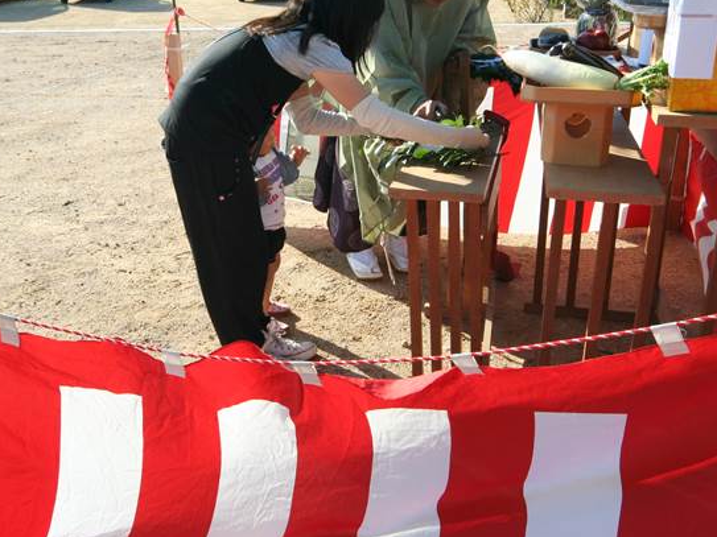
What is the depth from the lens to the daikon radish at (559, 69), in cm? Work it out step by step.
Opposite edges: (499, 55), (617, 85)
Physical size across the line of sight ≈ 40.4 cm
Size in pixels = √((617 − 499)² + (85 − 55)²) = 122 px
Focal length ≈ 750 px
Distance = focal length × physical size / size in pixels = 750 × 40.4 / 122 = 248.4 cm
